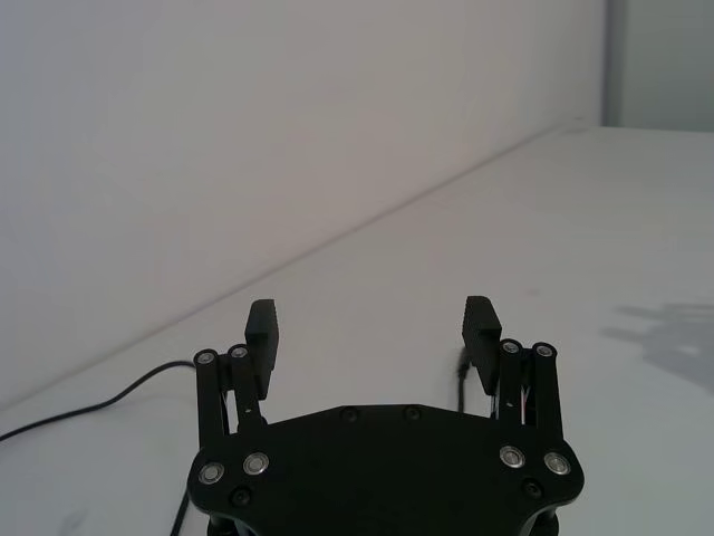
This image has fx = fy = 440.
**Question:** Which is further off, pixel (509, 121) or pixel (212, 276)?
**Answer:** pixel (509, 121)

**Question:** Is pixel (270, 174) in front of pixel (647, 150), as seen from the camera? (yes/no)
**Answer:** yes

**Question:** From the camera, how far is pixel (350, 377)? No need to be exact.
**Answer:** 355 mm

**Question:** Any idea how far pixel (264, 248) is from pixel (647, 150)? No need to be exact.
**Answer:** 520 mm

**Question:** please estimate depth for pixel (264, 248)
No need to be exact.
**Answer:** 520 mm

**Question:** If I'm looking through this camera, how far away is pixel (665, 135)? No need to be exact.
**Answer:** 606 mm

